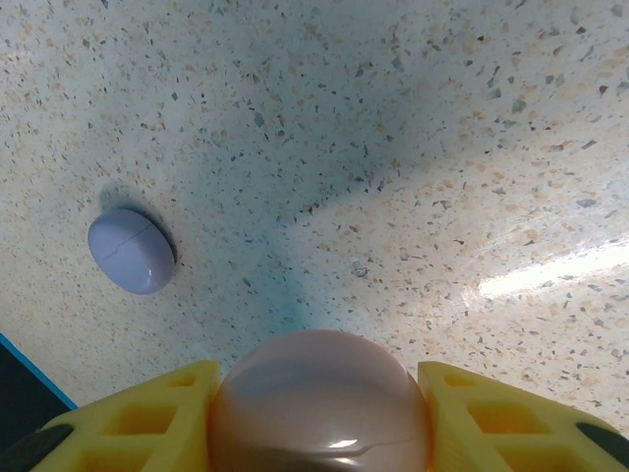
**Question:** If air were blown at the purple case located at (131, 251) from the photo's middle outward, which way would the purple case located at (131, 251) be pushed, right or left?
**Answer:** Left.

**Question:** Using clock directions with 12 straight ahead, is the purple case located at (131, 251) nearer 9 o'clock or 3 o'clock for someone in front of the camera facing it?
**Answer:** 3 o'clock.

